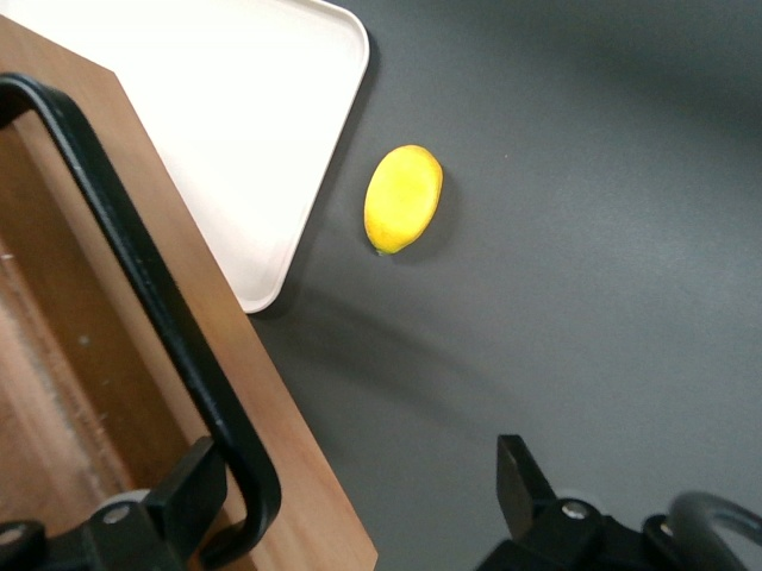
Q: What is the distance that the fingertips are from the thin black bar handle at (22, 94) in centimetres?
A: around 15.2cm
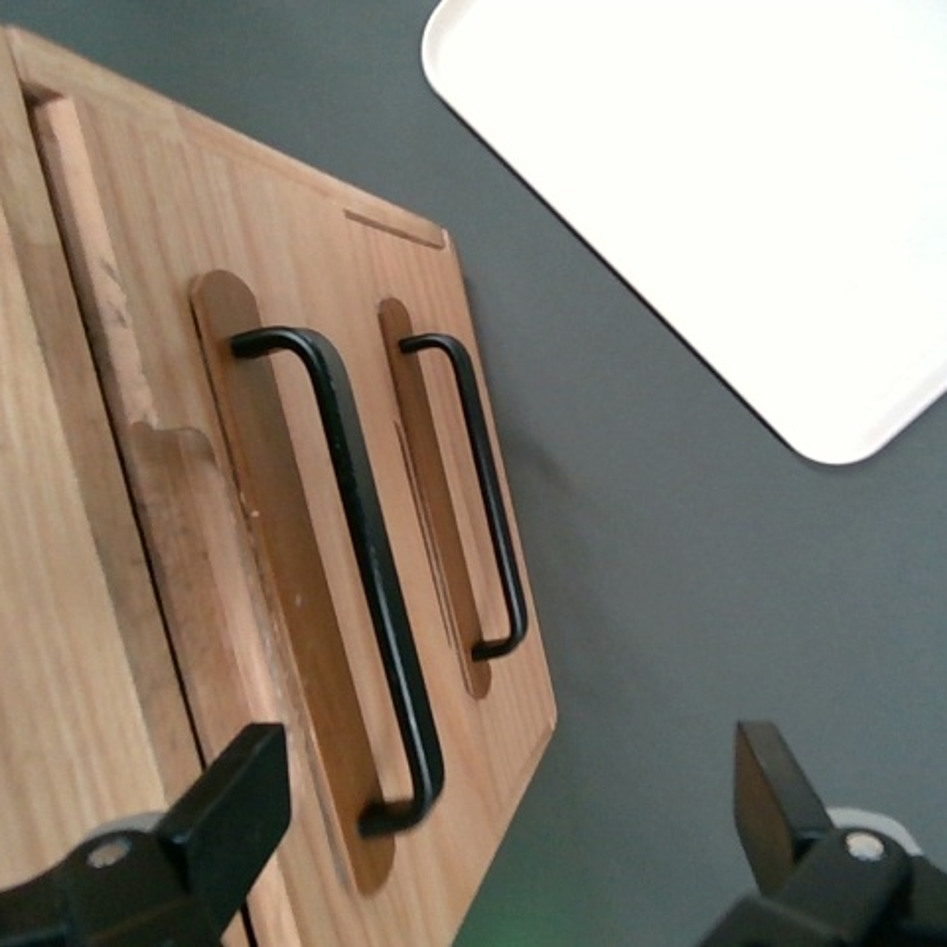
Q: What is the distance that the fingertips are from the thin black bar handle at (330, 379) in centimetres?
A: around 12.6cm
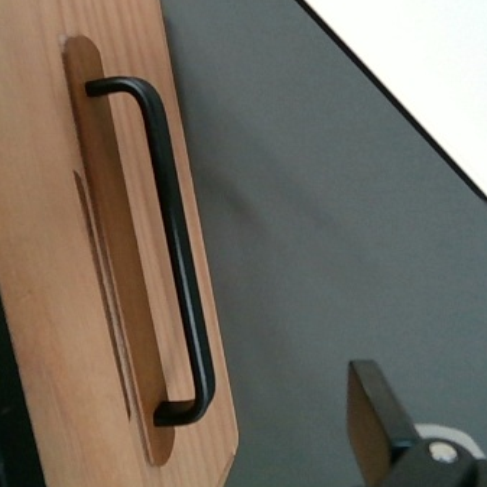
Q: What is the distance that the fingertips are from the thin black bar handle at (172, 411) in centimetres?
A: around 12.8cm
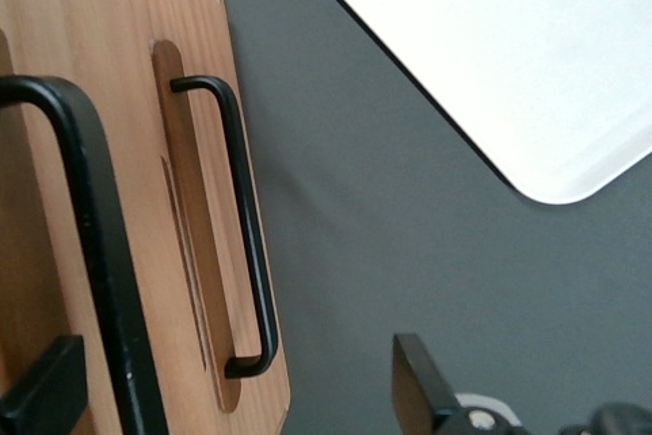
Q: What is the distance that the fingertips are from the thin black bar handle at (252, 366) in centimetres?
A: around 14.3cm
